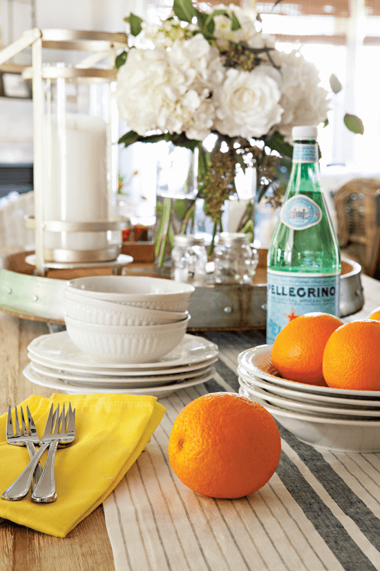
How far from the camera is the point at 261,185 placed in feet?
3.79

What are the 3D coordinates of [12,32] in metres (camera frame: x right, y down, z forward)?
(-1.65, -2.35, 5.42)

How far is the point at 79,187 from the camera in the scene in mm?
1093

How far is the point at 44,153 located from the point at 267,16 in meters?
6.54

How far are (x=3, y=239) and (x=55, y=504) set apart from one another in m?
2.21

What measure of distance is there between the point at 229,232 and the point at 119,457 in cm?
71

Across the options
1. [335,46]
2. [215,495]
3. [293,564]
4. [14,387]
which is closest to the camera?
[293,564]

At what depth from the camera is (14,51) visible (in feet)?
3.45

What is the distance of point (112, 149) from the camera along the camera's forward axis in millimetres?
1151

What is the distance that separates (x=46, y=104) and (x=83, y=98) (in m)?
0.07

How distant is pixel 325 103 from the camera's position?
1.11 m

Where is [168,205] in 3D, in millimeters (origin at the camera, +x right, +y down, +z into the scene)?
(-41, -158, 1146)

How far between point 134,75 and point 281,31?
6.66 metres

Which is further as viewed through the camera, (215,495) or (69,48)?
(69,48)

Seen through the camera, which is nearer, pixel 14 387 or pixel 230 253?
pixel 14 387

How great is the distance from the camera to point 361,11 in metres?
7.03

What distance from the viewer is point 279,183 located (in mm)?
1155

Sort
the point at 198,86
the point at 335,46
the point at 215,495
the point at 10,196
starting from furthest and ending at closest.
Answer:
the point at 335,46 → the point at 10,196 → the point at 198,86 → the point at 215,495

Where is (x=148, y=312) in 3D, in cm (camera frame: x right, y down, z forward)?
(-5, 3, 67)

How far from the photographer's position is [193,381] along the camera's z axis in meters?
0.72

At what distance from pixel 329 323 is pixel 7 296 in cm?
62

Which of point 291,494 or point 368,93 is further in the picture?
point 368,93

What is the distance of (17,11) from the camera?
213 inches
